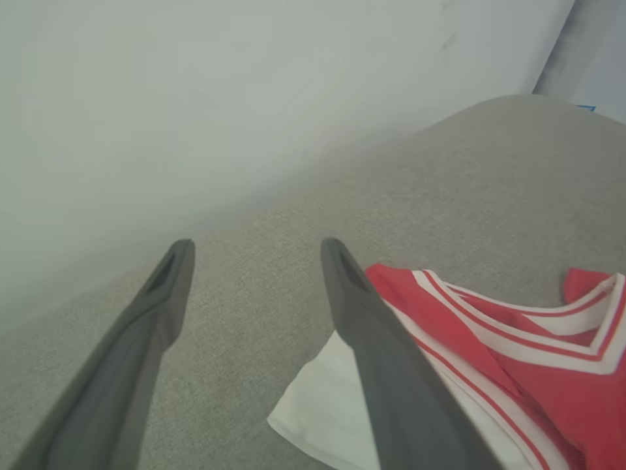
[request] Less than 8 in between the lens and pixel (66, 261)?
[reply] no
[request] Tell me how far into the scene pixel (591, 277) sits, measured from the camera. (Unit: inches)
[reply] 11.6 in
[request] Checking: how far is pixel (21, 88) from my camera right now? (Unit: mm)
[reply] 273 mm
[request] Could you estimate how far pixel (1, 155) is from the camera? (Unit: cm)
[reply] 29.6 cm
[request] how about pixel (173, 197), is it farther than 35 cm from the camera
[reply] yes
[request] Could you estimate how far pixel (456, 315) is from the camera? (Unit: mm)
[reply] 248 mm
